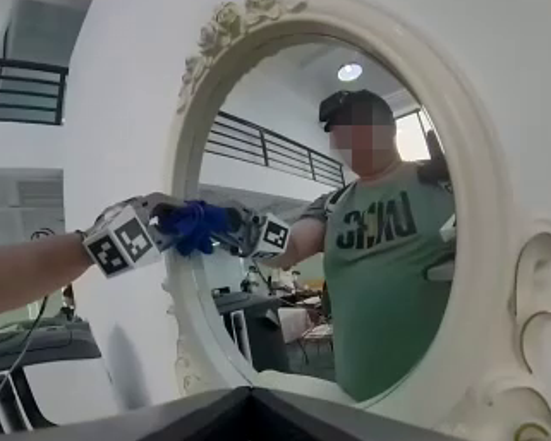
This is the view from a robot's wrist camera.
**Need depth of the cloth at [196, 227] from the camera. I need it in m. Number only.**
0.425

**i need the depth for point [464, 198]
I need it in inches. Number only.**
7.3

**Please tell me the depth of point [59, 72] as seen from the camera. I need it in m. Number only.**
2.172

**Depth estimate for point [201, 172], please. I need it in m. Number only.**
0.469

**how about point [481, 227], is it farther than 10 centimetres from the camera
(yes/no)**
Yes

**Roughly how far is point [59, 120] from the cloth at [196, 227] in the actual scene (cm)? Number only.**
285.8

